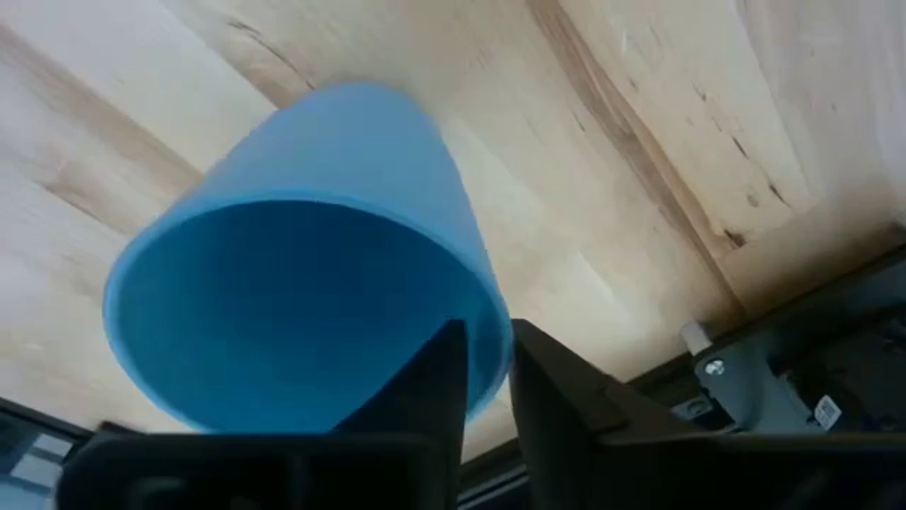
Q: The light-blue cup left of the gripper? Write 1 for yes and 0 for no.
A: 1
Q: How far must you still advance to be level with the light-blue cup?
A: 0.033 m.
